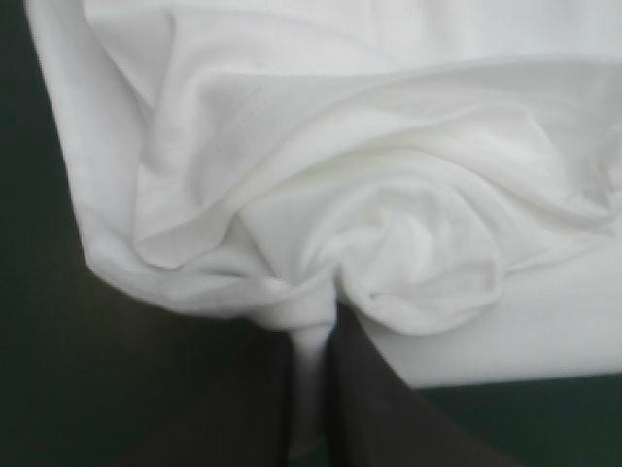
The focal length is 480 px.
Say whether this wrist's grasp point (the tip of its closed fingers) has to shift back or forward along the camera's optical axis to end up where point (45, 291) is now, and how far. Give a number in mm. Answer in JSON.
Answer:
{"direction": "forward", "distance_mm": 85}

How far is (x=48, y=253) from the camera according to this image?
0.203m

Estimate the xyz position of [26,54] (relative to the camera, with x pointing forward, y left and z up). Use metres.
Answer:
(0.196, 0.113, 0.063)

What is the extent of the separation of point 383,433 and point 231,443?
0.067 ft

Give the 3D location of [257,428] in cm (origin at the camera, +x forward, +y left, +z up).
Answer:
(6.7, 0.7, -3.0)

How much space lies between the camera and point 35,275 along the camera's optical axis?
8.05 inches

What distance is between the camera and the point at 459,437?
0.213ft

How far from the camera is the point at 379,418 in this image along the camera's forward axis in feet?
0.229

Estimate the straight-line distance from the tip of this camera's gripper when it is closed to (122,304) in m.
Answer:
0.115

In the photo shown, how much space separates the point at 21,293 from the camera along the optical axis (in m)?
0.205

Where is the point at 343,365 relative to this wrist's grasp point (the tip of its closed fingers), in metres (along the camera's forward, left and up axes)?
(-0.034, -0.005, 0.004)

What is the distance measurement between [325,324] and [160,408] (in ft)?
0.454

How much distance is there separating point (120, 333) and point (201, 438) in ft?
0.513

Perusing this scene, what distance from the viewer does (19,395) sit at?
0.209 metres

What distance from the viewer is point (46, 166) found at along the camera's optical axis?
0.656 feet

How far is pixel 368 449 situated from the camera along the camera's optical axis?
6.1cm

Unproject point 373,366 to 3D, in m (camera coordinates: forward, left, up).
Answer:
(0.086, -0.012, -0.028)

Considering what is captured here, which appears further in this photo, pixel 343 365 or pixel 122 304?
pixel 122 304

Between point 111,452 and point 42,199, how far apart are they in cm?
11.2

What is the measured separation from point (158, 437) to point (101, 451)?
0.578 feet

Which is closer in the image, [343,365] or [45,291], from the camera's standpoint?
[343,365]

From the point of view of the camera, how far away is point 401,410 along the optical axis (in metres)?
0.072
